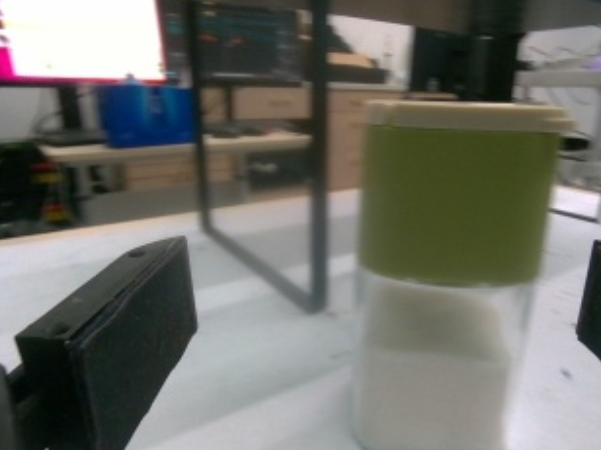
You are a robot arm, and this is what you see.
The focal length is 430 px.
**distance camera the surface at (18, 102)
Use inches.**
Approximately 102.5 in

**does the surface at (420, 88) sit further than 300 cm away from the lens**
No

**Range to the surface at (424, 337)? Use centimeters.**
Approximately 13.8 cm

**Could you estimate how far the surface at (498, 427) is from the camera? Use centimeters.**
Approximately 14.8 cm

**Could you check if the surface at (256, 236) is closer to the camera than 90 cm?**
Yes

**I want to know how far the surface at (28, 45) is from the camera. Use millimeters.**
Approximately 1367 mm

